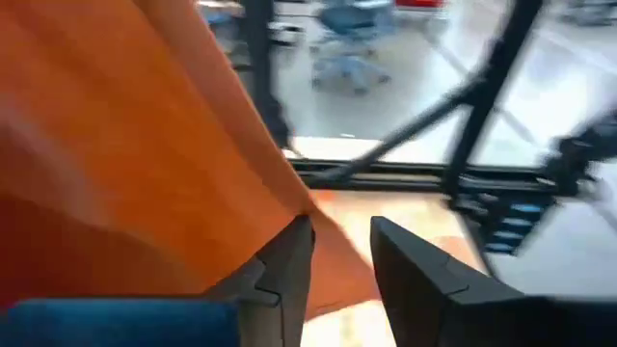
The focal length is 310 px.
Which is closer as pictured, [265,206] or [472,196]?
[265,206]

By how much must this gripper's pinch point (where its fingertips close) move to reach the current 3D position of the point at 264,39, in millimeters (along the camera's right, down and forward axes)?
(-71, -200, 298)

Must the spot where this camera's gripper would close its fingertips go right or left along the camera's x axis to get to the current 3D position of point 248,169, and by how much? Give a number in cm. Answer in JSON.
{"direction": "left", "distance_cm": 3.5}

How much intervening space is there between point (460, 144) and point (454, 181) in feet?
0.293

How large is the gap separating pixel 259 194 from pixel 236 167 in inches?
0.58

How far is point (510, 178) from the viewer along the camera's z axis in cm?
68.3

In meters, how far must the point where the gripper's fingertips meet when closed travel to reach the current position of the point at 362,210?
0.506

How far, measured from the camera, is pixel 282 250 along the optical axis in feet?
0.253

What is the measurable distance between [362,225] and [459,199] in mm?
225

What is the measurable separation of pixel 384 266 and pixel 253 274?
0.042m

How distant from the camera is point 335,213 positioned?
0.598m

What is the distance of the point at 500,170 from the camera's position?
2.278ft

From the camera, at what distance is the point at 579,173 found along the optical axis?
0.627 m

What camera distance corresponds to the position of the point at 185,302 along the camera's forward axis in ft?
0.112

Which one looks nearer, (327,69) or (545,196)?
(545,196)

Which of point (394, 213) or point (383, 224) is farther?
point (394, 213)

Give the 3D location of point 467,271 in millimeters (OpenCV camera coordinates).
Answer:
(34, 20, 67)

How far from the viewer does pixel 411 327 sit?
7.4 centimetres

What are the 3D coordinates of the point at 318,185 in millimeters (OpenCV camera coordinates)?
(15, 18, 642)

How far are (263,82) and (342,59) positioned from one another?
287.5 centimetres

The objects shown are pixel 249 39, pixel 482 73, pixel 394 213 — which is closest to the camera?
pixel 249 39

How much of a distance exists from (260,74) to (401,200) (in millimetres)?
372

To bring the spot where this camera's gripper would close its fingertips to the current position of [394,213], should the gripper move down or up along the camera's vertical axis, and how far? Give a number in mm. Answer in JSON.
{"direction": "down", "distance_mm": 52}

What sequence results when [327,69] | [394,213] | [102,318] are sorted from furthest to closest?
[327,69]
[394,213]
[102,318]

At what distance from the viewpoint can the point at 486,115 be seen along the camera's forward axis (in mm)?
524

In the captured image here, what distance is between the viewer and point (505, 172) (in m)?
0.685

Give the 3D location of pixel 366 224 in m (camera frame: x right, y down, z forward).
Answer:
(0.103, 0.088, 0.579)
